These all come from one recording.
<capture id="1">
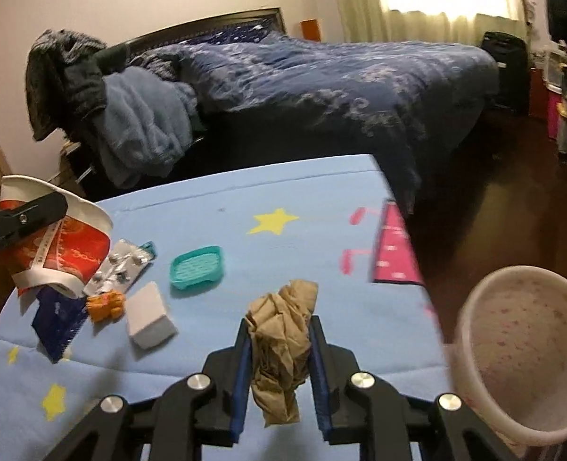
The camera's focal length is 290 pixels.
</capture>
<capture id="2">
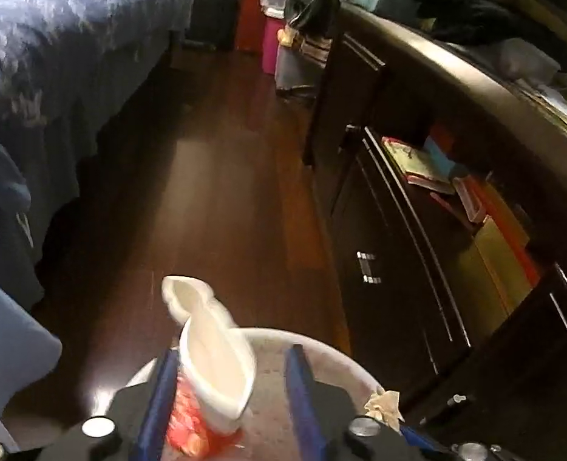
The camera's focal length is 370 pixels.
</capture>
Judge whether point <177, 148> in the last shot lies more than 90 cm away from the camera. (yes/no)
yes
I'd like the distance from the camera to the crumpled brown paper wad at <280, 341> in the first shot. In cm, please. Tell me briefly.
The crumpled brown paper wad at <280, 341> in the first shot sits about 9.8 cm away.
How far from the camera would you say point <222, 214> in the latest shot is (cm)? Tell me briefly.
Estimated at 104.3 cm.
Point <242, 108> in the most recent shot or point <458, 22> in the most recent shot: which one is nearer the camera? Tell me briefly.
That's point <458, 22> in the most recent shot.
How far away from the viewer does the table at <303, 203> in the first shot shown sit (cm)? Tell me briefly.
I'd estimate 32.0 cm.
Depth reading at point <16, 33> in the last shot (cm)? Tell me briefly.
Depth: 37.0 cm.
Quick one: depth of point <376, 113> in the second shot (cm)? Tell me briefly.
It's about 82.2 cm away.
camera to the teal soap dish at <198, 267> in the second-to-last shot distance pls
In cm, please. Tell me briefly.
Depth: 25.3 cm.
